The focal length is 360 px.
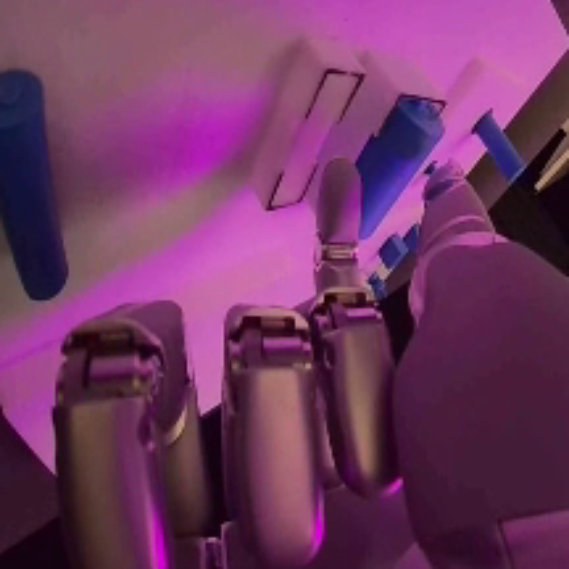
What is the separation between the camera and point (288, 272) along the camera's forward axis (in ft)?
0.767

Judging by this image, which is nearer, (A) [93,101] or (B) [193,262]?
(A) [93,101]

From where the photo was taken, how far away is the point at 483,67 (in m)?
0.162

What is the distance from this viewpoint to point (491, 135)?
204 mm

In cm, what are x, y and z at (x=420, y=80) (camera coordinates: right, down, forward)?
(5.3, -6.9, 13.0)

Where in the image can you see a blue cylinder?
(19, 180)

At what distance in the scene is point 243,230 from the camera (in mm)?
166

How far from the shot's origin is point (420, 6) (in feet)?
0.369

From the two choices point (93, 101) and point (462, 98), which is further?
point (462, 98)

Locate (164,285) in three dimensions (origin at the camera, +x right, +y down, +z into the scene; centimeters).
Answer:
(-5.4, 0.1, 16.0)

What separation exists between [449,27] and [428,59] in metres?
0.016

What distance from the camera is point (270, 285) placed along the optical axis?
0.231 m

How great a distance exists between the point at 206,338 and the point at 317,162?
129 millimetres

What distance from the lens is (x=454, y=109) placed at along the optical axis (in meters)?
0.176

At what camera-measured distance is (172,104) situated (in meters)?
0.096

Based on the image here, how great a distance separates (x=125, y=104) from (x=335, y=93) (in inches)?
2.54

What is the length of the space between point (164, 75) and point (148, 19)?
1.4cm

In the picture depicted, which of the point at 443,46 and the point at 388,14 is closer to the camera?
the point at 388,14
